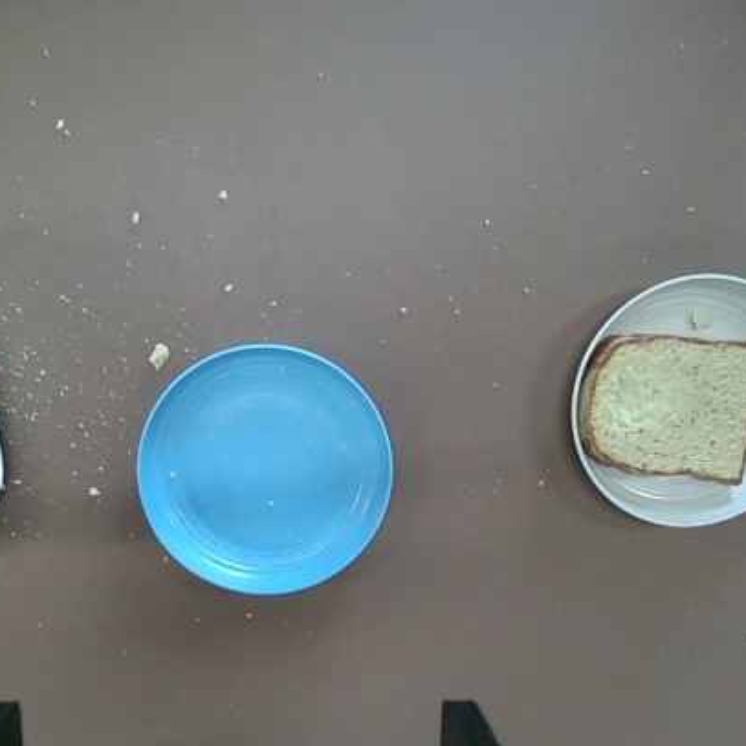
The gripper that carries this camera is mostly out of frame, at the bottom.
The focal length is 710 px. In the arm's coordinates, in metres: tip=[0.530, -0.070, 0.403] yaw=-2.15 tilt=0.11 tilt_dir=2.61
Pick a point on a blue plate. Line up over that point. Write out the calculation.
Blue plate: pixel (263, 448)
Where the gripper would land: (263, 425)
Offset right in the image ≈ 0.000 m
Offset up in the image ≈ -0.018 m
Image right, in the arm's axes = (cos(yaw), sin(yaw)) = (cos(-2.15), sin(-2.15)) = (-0.547, -0.837)
Image up, in the arm's axes = (-sin(yaw), cos(yaw)) = (0.837, -0.547)
Move = offset right × image right + offset up × image up = 0.000 × (-0.547, -0.837) + (-0.018) × (0.837, -0.547) = (-0.015, 0.010) m
New position = tip + move = (0.530, -0.070) + (-0.015, 0.010) = (0.515, -0.060) m
Length of the move = √((-0.015)² + 0.010²) = 0.018 m
Lined up before moving (within 0.02 m)? 0.018 < 0.02, so yes
